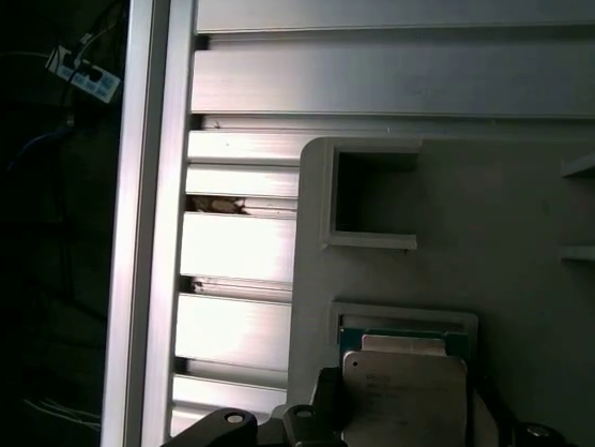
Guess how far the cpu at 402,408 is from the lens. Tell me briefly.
Close to 120 mm.

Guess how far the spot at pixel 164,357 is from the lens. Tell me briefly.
Close to 195 mm.

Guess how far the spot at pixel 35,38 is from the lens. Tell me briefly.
Close to 1008 mm.

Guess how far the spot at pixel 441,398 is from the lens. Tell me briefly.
Close to 119 mm.

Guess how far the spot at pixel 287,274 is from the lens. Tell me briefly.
Close to 190 mm.

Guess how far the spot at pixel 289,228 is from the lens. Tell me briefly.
Close to 191 mm.

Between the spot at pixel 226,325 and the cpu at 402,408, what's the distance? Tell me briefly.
That's roughly 96 mm.

